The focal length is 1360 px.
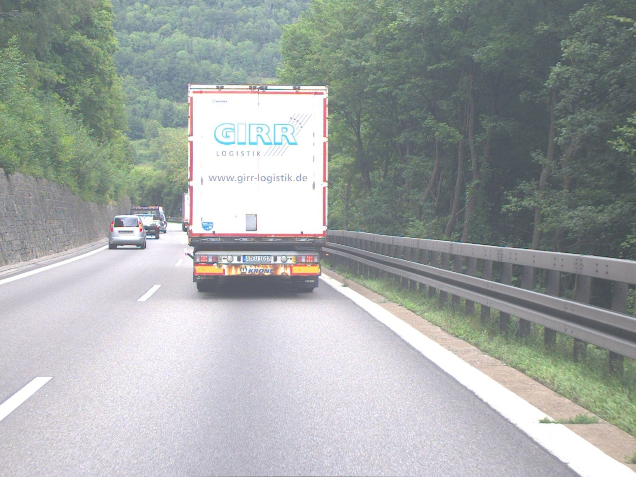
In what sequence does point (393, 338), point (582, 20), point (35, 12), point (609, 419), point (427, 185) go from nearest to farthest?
point (609, 419) < point (393, 338) < point (582, 20) < point (427, 185) < point (35, 12)

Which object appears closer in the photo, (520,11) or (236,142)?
(236,142)

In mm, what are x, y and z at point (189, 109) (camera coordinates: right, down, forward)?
(-2288, -2278, 24107)

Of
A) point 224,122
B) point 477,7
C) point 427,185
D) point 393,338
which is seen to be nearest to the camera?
point 393,338

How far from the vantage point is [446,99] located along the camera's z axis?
5026 centimetres

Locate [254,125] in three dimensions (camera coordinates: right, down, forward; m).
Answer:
(-1.13, -2.00, 24.17)

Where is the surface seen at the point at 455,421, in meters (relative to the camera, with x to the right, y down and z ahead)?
(1.05, 1.39, 10.44)

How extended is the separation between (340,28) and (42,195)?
17137mm

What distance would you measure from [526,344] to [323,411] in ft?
19.0

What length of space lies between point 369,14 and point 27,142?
1900 centimetres

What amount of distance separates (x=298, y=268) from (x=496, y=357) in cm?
952

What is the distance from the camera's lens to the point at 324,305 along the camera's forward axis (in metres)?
24.6

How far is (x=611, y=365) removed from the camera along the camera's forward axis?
13039 millimetres

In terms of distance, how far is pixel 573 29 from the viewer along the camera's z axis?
2874cm

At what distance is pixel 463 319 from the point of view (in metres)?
20.1

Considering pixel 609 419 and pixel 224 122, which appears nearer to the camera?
pixel 609 419

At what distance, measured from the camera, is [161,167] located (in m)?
24.1

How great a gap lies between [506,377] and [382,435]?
3915mm

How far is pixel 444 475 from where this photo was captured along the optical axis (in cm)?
835

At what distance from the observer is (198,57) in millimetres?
24006

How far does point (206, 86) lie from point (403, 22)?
2996 cm

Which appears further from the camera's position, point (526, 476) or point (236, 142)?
point (236, 142)

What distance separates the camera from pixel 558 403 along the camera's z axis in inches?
452
